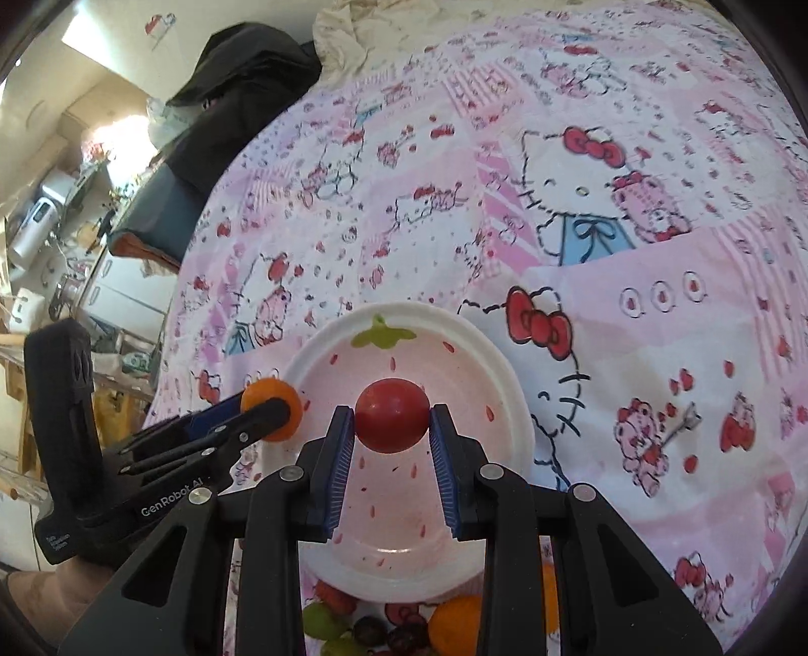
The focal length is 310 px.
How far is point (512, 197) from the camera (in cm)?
19.6
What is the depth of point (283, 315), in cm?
27.4
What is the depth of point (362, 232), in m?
0.272
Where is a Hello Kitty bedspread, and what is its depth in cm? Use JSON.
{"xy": [632, 202], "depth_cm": 14.1}
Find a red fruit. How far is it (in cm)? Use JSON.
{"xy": [336, 598], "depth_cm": 14.6}
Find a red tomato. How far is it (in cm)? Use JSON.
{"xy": [392, 415], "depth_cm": 11.5}
